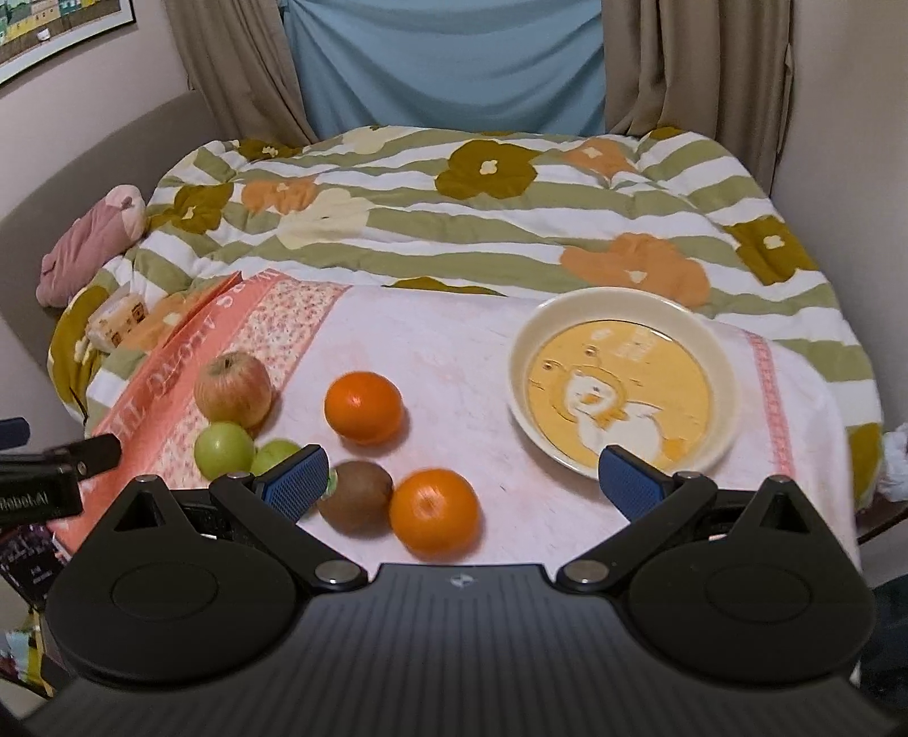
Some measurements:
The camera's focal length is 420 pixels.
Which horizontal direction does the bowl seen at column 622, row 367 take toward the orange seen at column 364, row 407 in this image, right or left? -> Left.
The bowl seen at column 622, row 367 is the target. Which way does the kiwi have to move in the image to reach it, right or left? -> Right.
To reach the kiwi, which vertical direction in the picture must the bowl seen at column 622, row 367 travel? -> Down.
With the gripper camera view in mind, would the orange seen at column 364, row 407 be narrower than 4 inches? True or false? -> True.
